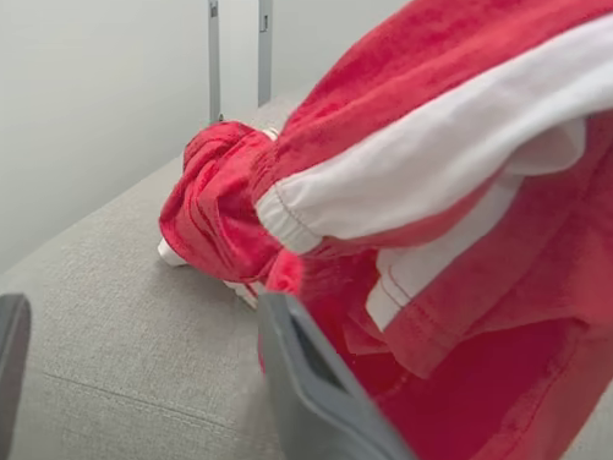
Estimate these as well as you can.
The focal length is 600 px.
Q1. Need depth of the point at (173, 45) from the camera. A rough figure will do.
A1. 132cm

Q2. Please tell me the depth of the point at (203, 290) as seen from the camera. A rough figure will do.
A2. 44cm

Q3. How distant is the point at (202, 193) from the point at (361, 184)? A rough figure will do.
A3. 23cm

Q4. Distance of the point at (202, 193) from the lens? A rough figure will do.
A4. 38cm

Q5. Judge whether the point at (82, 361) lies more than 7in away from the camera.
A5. Yes

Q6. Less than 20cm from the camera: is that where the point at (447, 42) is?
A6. Yes

